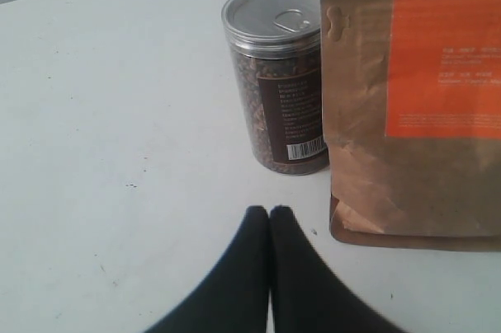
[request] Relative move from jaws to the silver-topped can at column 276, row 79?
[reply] right: 0.006 m, up: 0.014 m, forward: 0.137 m
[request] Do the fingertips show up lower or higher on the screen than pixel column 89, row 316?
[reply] higher
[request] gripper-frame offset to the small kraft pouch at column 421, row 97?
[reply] right: 0.072 m, up: 0.018 m, forward: 0.082 m
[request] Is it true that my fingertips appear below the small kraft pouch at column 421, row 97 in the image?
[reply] yes
